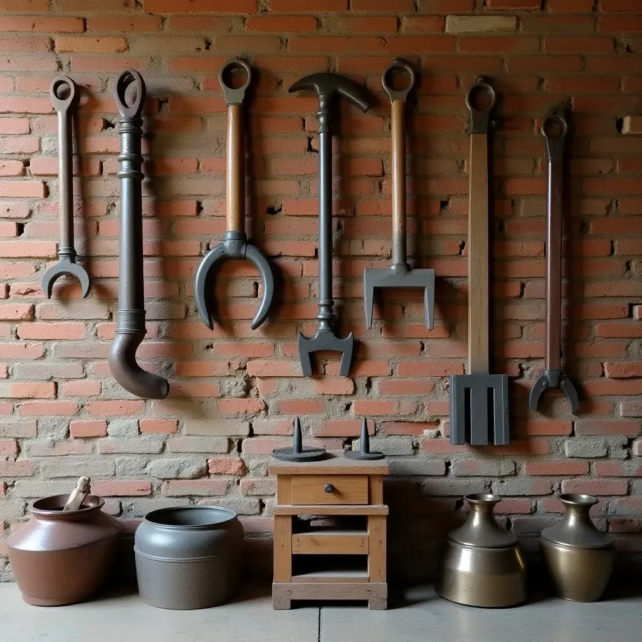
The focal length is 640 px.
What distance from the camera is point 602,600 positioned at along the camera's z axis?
6.70 feet

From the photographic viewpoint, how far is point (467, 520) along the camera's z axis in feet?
6.88

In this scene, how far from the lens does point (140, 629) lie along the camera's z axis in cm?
184

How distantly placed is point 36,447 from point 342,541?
1120mm

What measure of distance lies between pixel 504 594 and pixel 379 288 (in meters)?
1.05

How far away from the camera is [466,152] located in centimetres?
226

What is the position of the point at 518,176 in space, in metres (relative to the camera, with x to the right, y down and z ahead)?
(0.70, -0.51, 2.27)

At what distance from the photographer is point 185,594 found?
1.95 metres

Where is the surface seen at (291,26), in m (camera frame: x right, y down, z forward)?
(-0.10, -1.03, 2.25)

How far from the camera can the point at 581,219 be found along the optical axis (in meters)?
2.27

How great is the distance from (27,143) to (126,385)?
925 millimetres

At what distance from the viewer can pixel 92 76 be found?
2.25 m

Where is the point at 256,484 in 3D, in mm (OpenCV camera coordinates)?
(-226, 577, 2258)

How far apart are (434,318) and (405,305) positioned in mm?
110

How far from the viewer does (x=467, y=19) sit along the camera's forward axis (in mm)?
2258

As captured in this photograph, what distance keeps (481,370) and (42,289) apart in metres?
1.55

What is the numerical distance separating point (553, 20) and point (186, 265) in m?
1.56

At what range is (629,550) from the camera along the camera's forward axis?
224 centimetres
